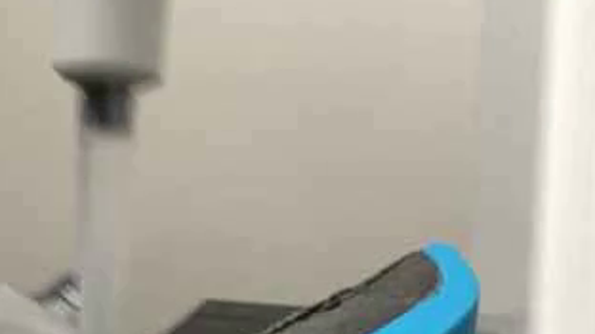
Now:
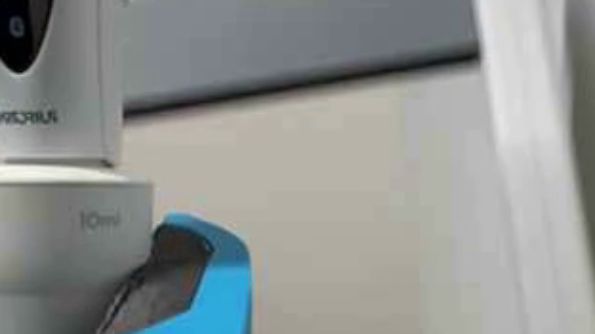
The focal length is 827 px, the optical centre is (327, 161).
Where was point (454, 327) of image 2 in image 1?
[501, 142]
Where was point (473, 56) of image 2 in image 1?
out of view
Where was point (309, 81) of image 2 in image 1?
out of view
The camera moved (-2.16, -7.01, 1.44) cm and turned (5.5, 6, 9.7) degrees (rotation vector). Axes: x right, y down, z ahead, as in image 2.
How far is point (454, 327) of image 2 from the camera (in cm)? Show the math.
Match in image 1: (501, 142)
Lens distortion: small
With the camera's turn undone = (501, 142) rotated by (-5.5, -6, -9.7) degrees = (414, 199)
Parallax in y = 199 - 327 = -128 px
Pixels from centre = 199 - 161 = 38 px
Depth = (focal length * move down - pixels from centre * move ahead) / parallax = (827 * (-7.01) - 38 * 1.44) / (-128) = (-5797.27 - 54.72) / (-128) = -5851.99 / (-128) = 45.7 cm
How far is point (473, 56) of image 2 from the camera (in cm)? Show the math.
Match in image 1: out of view, so can't triangulate
Depth ≈ 24.8 cm
